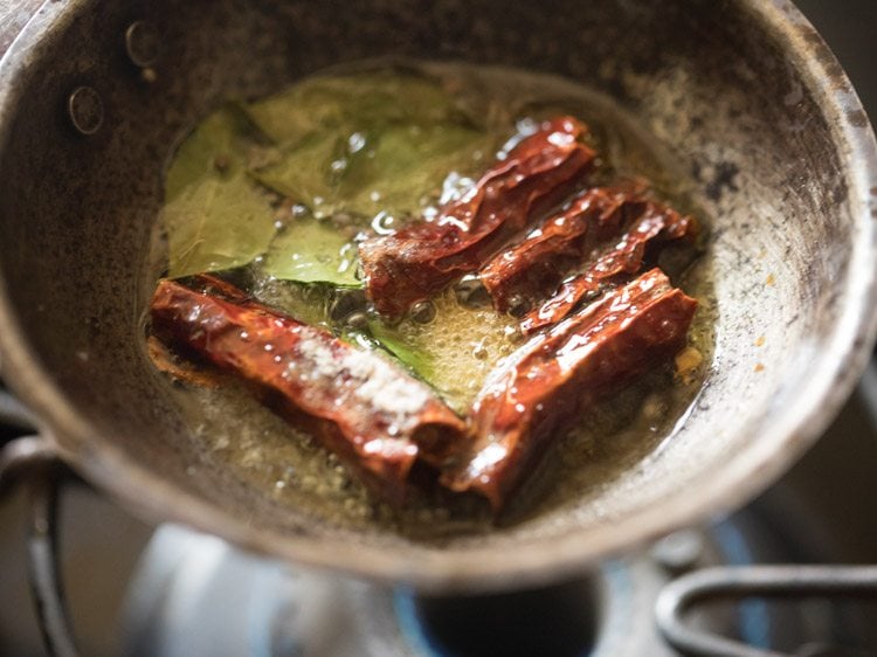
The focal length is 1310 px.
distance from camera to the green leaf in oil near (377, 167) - 21 cm.
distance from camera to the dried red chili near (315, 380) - 18 cm.
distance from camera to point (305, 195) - 21 cm.
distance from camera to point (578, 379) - 18 cm.
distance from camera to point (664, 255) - 20 cm.
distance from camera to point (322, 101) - 22 cm.
